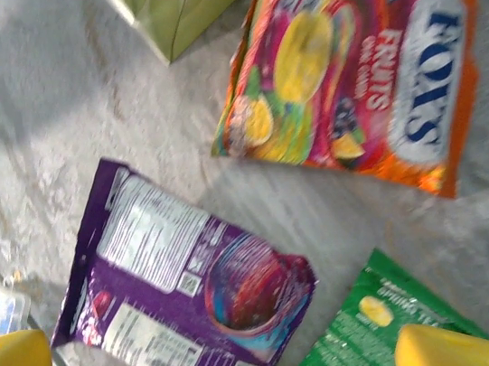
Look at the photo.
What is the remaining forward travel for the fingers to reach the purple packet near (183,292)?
10.2 cm.
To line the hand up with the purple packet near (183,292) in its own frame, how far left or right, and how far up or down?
2.3 cm to the left, 6.3 cm down.
